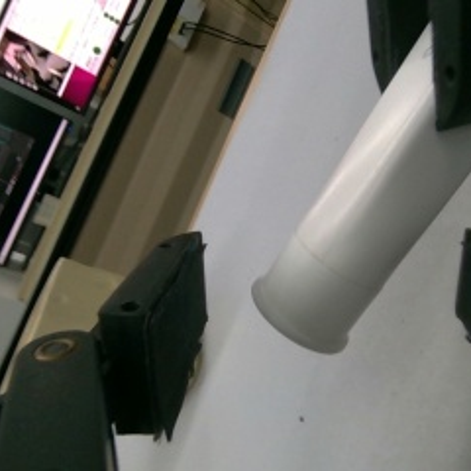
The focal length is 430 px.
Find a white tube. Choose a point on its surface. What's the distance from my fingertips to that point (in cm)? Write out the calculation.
Where the fingertips would meet: at (323, 263), depth ≈ 11.4 cm
White tube: at (407, 165), depth ≈ 8.4 cm
Ahead = object depth − fingertip depth = 8.4 − 11.4 = -3.0 cm
Right of the fingertips ≈ 1.4 cm
Down from the fingertips ≈ -2.1 cm
Straight-line distance = √(ahead² + right² + down²) = √((-3.0)² + 1.4² + (-2.1)²) = 3.9 cm
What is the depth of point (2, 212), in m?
1.545
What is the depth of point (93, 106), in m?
1.613
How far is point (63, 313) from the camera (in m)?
0.260
